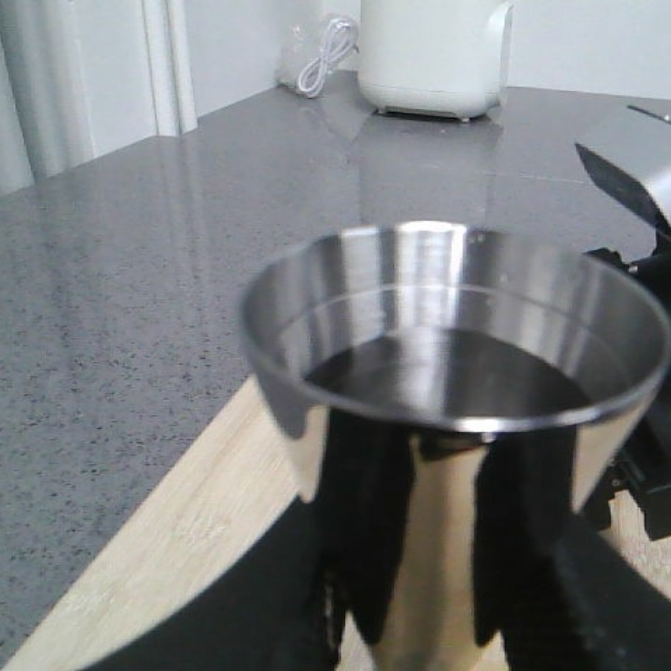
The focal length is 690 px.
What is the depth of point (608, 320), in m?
0.09
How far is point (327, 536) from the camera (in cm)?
7.8
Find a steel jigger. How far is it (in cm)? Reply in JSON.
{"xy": [457, 421], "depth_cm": 5.7}
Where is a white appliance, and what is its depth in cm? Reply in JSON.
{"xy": [436, 58], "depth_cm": 91.6}
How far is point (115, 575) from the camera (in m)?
0.23
